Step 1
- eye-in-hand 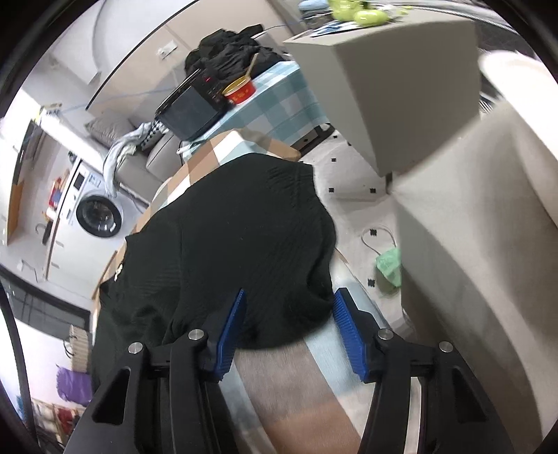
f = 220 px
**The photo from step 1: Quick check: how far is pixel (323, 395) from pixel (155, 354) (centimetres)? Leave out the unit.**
10.0

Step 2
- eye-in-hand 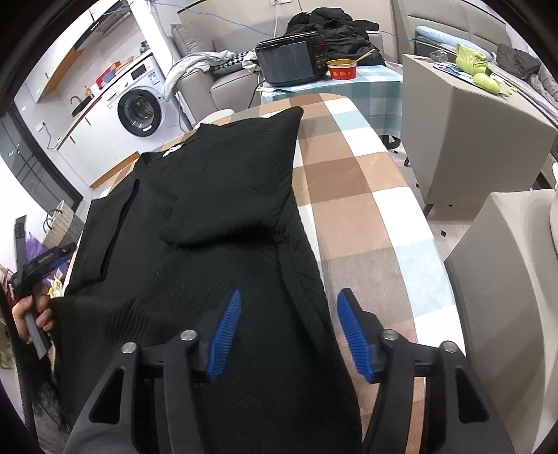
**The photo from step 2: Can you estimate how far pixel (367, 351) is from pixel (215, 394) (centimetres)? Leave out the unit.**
13.1

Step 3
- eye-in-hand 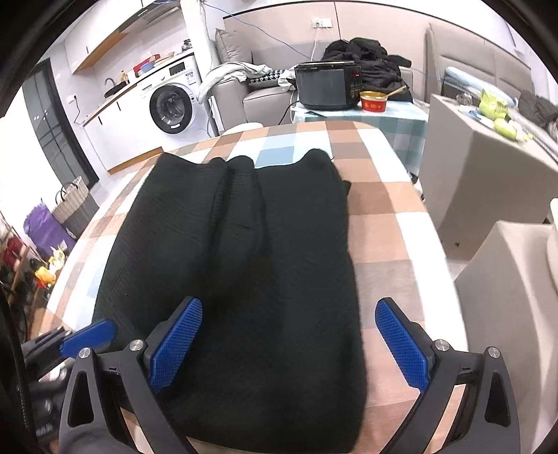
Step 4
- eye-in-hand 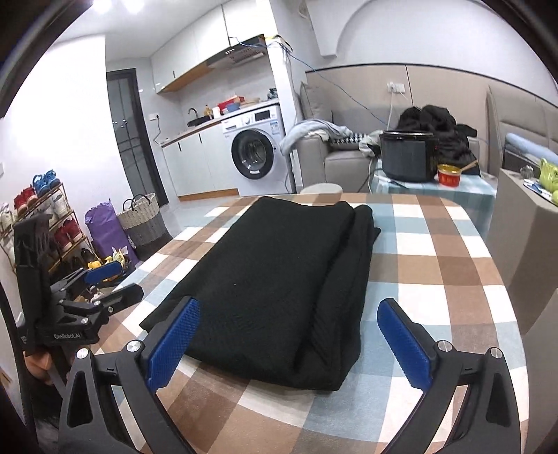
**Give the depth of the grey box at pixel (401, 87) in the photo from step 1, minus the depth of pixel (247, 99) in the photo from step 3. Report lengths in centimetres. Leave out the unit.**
-104.0

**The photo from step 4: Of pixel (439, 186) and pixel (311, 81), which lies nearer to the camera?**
pixel (439, 186)

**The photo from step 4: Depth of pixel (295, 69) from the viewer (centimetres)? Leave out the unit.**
160.1

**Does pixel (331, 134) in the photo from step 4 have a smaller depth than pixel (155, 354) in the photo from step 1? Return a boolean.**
False

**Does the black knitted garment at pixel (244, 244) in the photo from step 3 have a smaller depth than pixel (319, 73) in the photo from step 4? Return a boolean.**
True

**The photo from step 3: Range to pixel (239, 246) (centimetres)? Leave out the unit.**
20.5

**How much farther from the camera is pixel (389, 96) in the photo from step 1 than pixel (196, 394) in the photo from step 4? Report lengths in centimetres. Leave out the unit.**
15.5

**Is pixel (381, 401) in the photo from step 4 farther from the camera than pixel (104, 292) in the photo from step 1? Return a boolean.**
False

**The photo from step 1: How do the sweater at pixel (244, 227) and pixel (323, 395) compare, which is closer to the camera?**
pixel (323, 395)

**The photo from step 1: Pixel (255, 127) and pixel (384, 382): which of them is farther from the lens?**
pixel (255, 127)

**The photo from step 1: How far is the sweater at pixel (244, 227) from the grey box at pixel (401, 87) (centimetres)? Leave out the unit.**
40.8

